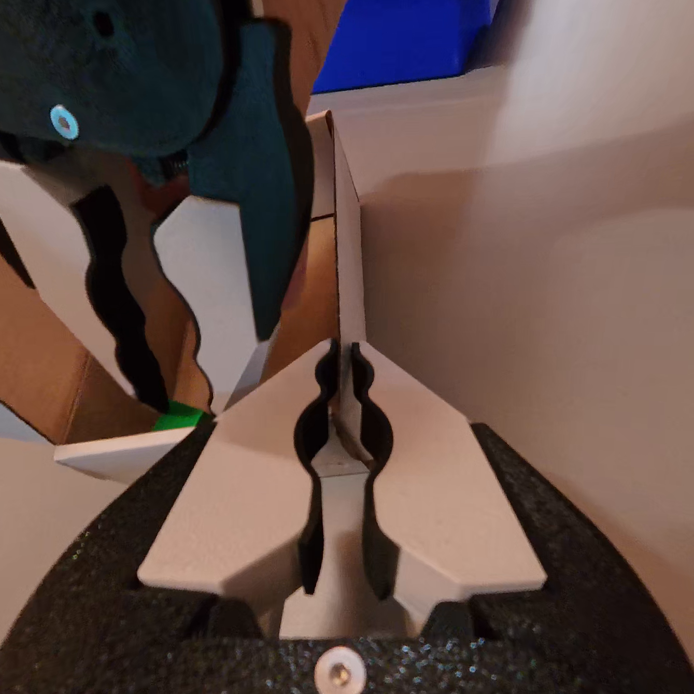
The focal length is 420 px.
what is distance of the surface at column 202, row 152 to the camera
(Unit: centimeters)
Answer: 9.2 centimeters
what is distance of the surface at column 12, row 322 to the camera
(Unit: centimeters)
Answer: 15.3 centimeters
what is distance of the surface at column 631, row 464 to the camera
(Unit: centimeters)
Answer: 13.7 centimeters
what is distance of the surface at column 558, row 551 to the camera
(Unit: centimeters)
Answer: 6.6 centimeters
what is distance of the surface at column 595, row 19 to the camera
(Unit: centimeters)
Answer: 26.9 centimeters
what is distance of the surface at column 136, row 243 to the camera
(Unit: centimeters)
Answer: 15.8 centimeters
